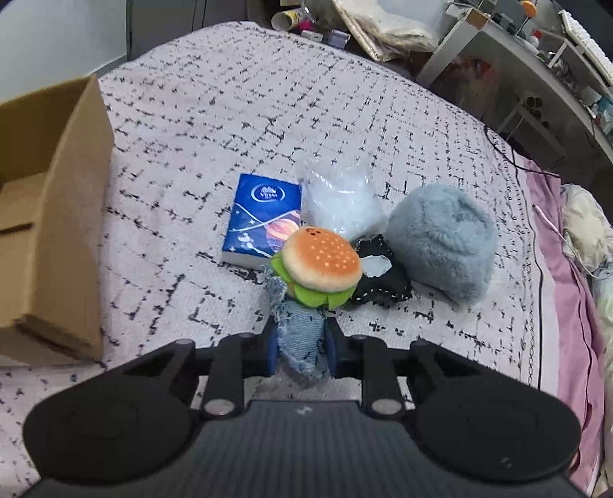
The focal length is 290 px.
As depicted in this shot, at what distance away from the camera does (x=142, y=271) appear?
0.18 meters

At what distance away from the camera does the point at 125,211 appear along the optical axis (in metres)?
0.20

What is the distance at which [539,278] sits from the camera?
285 millimetres

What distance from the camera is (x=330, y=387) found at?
163mm

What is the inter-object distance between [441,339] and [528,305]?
6.69 inches

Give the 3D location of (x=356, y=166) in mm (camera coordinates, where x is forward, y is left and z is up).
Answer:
(278, -54, 91)

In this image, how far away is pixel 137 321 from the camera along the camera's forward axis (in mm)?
165

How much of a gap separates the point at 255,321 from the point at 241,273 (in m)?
0.04

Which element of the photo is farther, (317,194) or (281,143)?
(281,143)

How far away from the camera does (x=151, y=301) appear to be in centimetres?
17.3

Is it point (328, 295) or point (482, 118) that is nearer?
point (328, 295)

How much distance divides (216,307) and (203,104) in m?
0.24

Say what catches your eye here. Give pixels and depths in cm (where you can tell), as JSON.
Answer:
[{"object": "clear plastic bag", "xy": [340, 199]}, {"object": "patterned bedspread", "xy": [191, 114], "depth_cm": 26.7}, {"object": "blue tissue pack", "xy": [264, 218], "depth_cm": 19.6}, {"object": "cluttered desk", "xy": [517, 50]}, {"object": "grey fluffy ball", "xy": [440, 245], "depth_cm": 17.3}, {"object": "black stitched pouch", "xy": [379, 279], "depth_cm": 19.1}]

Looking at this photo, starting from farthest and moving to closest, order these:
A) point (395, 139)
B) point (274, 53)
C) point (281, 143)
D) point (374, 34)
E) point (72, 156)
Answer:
point (374, 34), point (274, 53), point (395, 139), point (281, 143), point (72, 156)

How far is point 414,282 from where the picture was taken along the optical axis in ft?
0.70

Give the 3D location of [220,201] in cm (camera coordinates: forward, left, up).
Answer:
(22.0, 6.7, 4.4)

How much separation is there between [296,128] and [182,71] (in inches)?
7.79

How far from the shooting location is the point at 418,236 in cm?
18.3
